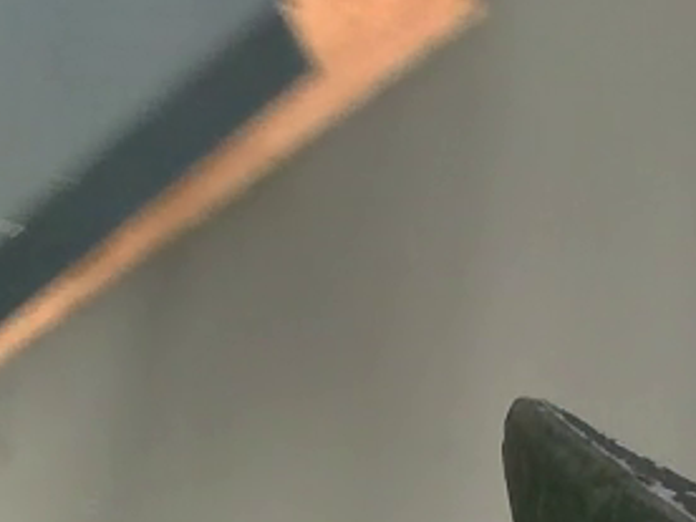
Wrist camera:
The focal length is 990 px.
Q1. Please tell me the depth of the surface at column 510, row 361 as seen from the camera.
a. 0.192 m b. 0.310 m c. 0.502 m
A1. c. 0.502 m

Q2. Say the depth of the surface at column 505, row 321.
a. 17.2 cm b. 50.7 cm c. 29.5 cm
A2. b. 50.7 cm

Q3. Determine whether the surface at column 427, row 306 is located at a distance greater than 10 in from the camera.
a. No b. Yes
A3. b. Yes

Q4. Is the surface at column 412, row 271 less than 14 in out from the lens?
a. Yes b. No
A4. b. No

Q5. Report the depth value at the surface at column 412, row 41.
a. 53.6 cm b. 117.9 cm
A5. a. 53.6 cm

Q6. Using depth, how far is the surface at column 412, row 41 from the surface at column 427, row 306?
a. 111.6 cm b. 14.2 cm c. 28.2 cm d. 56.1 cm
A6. b. 14.2 cm

